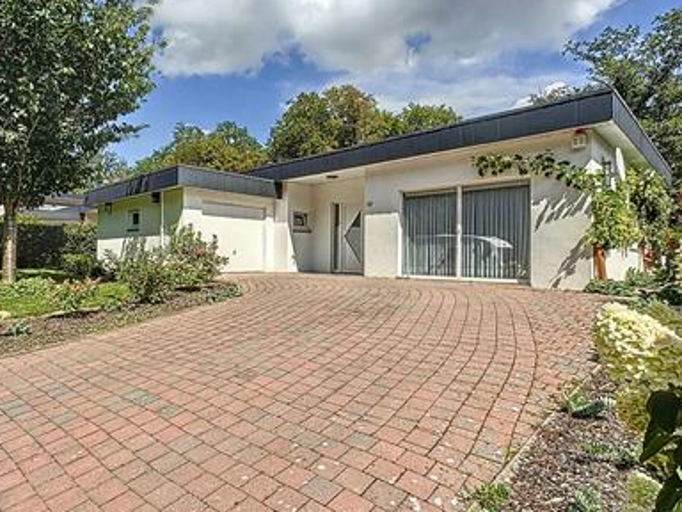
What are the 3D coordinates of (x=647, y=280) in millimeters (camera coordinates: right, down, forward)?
(5980, 472, 9196)

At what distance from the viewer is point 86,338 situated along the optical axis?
4.95 m

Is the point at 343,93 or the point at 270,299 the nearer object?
the point at 270,299

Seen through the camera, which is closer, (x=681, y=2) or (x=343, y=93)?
(x=681, y=2)

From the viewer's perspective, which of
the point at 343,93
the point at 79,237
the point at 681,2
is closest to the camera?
the point at 79,237

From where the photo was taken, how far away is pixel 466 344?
4674 mm

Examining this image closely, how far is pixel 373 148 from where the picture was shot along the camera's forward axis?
1005 centimetres

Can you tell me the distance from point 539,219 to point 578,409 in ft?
19.9

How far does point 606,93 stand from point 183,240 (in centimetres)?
865

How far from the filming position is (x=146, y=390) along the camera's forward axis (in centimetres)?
342

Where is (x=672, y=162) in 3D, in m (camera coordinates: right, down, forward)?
(14.48, -4.20, 20.67)

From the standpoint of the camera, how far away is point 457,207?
9.67 m

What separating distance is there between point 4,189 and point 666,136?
2542 cm

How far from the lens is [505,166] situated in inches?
349

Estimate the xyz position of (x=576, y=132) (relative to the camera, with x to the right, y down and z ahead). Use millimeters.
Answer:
(4148, -2246, 8103)

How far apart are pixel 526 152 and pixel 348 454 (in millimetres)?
7852

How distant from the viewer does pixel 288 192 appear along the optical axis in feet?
42.6

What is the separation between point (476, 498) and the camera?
2.22 metres

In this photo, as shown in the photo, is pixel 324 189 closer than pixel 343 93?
Yes

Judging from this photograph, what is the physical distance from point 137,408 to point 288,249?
1012 centimetres

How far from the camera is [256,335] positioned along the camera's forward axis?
16.7ft

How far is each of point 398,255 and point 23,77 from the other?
8836mm

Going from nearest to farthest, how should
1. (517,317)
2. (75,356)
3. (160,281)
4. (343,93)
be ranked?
(75,356) < (517,317) < (160,281) < (343,93)
